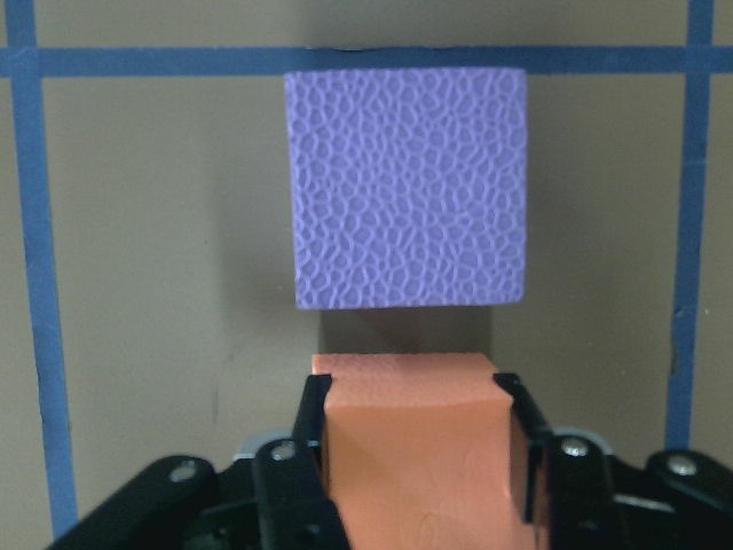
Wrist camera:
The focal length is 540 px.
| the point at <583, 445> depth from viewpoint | 11 cm |
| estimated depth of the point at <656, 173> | 20 cm |
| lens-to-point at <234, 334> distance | 20 cm |
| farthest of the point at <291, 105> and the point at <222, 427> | the point at <222, 427> |
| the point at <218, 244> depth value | 19 cm |
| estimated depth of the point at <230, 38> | 19 cm |
